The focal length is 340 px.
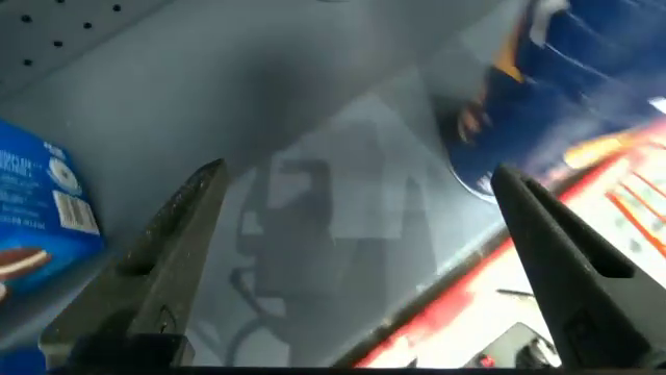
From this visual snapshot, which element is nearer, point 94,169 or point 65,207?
point 65,207

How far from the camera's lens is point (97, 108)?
24.4cm

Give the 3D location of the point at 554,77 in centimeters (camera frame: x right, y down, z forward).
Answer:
(6.8, -3.5, 10.4)

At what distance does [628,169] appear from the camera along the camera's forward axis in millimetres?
211

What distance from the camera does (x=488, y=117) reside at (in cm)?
14.3

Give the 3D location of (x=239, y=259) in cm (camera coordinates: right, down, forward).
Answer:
(-5.7, 4.1, 20.4)

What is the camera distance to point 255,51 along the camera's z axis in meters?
0.248

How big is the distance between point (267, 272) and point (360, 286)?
5.5 cm

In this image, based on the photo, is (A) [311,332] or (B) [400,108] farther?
(B) [400,108]

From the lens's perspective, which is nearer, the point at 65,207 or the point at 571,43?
the point at 571,43

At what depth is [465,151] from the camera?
0.175m

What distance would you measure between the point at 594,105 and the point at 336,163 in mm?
139

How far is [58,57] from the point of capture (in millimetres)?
250

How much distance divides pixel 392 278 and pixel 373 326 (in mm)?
28

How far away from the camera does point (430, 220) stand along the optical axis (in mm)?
202

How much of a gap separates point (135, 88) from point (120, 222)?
0.330 feet

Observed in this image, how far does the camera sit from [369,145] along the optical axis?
0.219 meters

